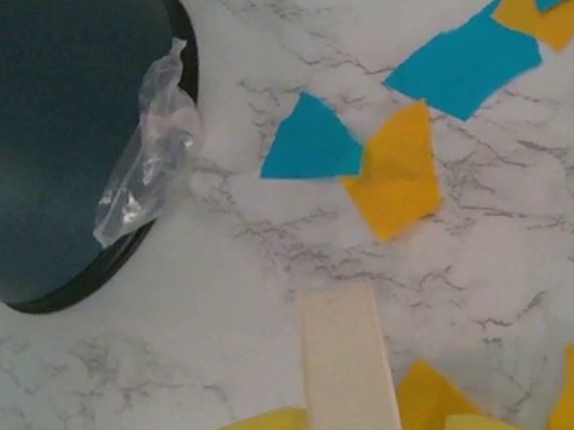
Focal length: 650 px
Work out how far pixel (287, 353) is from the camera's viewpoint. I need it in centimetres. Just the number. 29.4
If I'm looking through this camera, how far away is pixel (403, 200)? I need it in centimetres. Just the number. 27.4
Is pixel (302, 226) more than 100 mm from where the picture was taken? Yep.
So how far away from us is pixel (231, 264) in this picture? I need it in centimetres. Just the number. 33.1
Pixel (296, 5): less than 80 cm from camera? Yep.
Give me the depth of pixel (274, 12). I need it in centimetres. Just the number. 36.1
